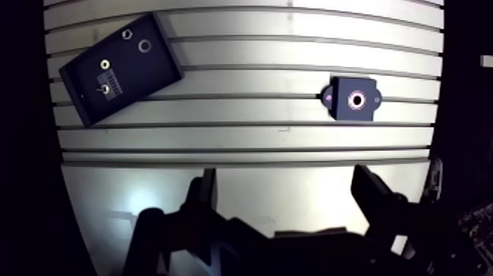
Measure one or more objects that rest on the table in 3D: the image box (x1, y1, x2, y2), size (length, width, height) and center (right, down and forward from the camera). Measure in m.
- dark blue tray: [59, 13, 183, 127], [0.204, 0.130, 0.029], [-0.222, -0.118, 0.442] m

